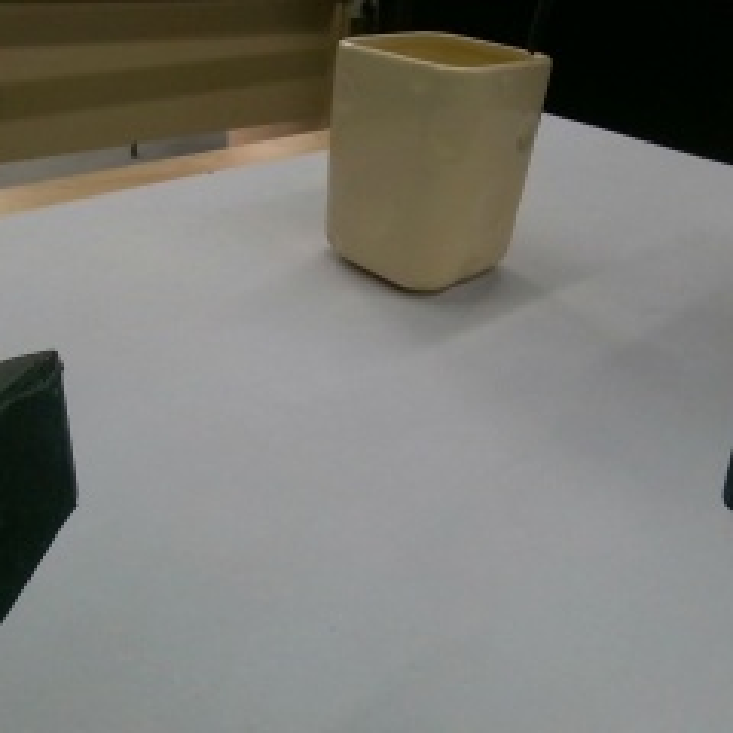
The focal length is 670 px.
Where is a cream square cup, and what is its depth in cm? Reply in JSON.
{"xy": [441, 93], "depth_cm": 28.3}
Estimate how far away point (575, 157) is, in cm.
55.6
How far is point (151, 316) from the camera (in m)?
0.312
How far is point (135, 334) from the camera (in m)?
0.298
